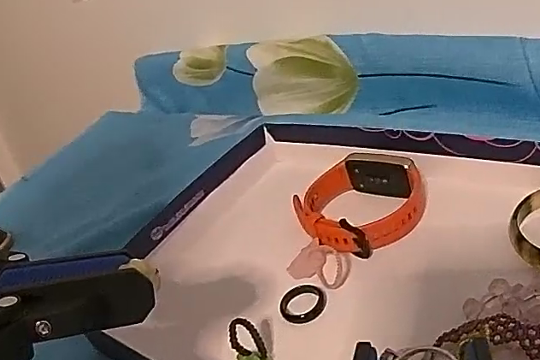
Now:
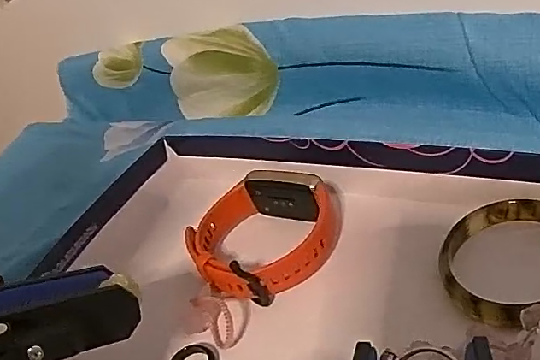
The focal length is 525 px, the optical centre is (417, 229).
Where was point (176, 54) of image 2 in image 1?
[261, 58]
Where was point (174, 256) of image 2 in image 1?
[279, 218]
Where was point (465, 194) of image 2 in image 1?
[529, 178]
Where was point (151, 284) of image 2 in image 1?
[257, 239]
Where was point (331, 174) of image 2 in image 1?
[418, 159]
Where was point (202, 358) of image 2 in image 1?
[310, 296]
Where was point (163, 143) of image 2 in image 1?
[263, 129]
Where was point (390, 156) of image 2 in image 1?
[469, 147]
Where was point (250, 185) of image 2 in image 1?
[350, 165]
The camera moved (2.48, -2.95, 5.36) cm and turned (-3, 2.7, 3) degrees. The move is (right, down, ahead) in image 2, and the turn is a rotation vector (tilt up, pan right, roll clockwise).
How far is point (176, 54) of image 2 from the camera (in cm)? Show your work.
Same point in image 1: (261, 58)
Lens distortion: too large to triangulate
Depth by eye ~ 38.5 cm
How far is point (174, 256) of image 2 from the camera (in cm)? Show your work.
Same point in image 1: (279, 218)
Lens distortion: too large to triangulate
Depth by eye ~ 24.4 cm
